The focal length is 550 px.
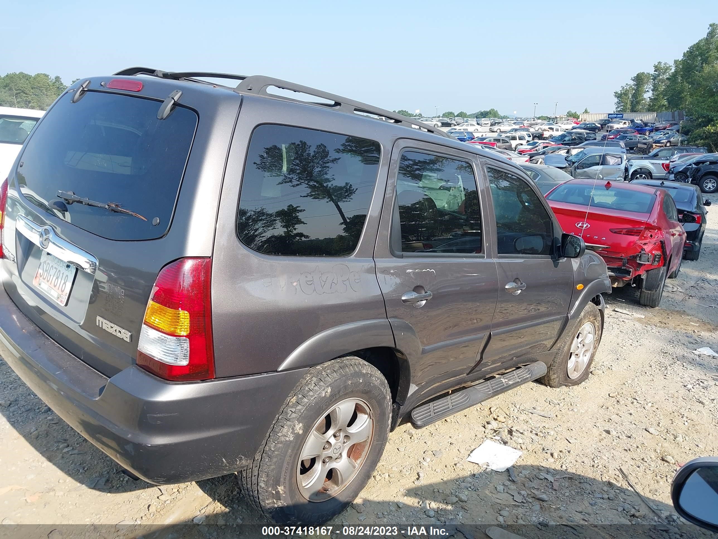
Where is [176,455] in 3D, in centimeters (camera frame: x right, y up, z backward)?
(-68, -69, -204)

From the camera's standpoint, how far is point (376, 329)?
2.54 meters

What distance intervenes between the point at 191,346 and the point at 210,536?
1102 mm

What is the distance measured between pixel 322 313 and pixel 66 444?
188cm

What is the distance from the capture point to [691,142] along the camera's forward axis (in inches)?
1730

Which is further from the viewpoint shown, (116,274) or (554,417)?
(554,417)

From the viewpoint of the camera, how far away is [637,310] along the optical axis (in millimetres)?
7402

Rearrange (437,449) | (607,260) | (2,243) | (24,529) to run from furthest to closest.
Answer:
(607,260) > (437,449) > (2,243) > (24,529)

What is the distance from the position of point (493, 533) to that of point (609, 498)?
0.87 m

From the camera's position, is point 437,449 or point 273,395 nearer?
point 273,395

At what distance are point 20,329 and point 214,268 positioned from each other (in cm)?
126

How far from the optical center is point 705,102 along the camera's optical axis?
44.6 meters

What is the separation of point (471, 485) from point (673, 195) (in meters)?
10.3

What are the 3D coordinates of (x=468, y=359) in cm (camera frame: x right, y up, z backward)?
(66, -55, -332)

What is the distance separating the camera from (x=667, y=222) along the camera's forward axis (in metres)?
7.35

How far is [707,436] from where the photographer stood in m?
3.99

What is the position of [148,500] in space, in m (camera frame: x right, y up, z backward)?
(-1.05, -1.15, -2.73)

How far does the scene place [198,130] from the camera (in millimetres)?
2092

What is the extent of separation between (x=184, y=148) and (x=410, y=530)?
210cm

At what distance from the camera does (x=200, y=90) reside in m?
2.18

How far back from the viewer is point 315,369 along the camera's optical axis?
7.83ft

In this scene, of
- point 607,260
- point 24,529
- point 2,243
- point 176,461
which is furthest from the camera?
point 607,260
